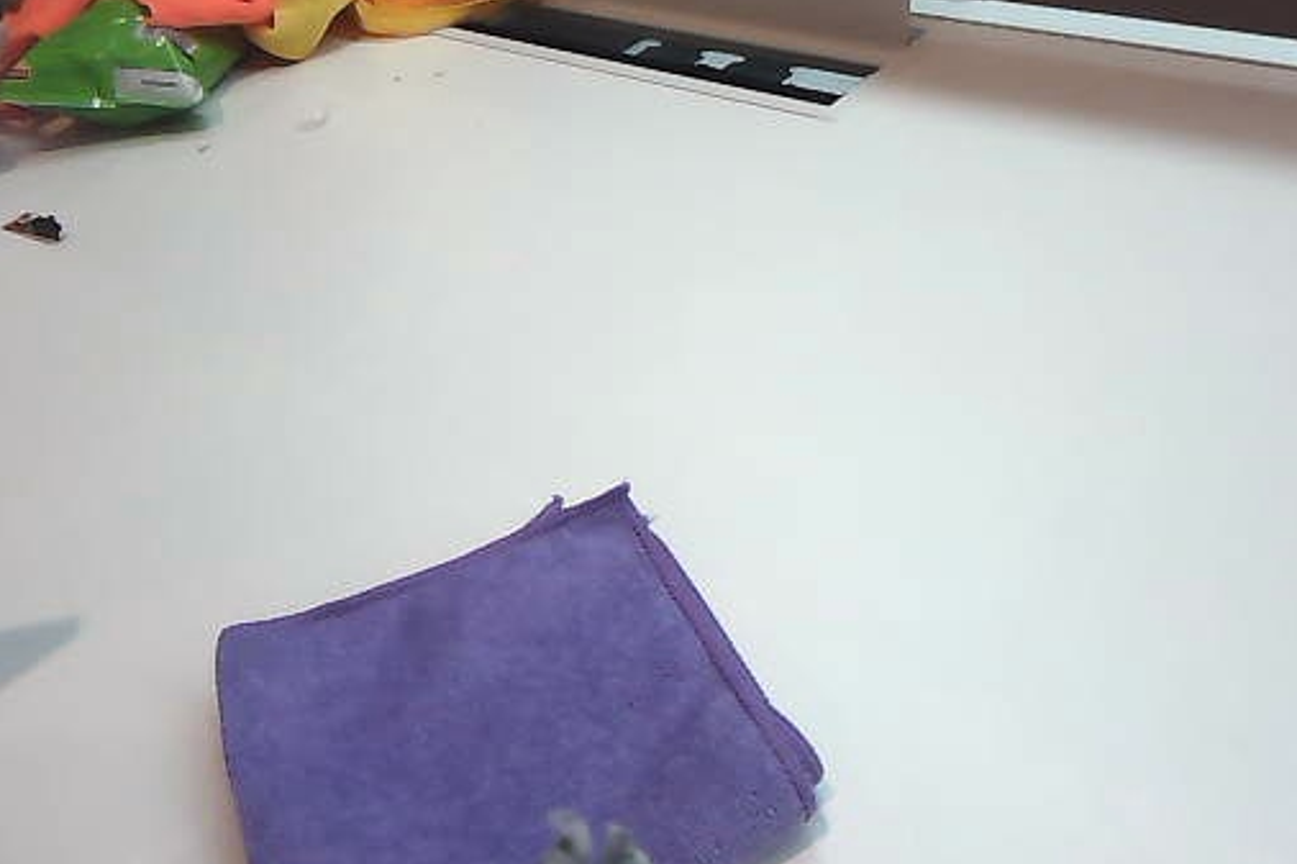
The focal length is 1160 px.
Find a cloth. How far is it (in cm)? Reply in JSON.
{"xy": [413, 721], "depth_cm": 37.1}
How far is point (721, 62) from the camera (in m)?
0.783
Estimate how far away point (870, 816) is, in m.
0.337
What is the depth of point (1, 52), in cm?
80.8
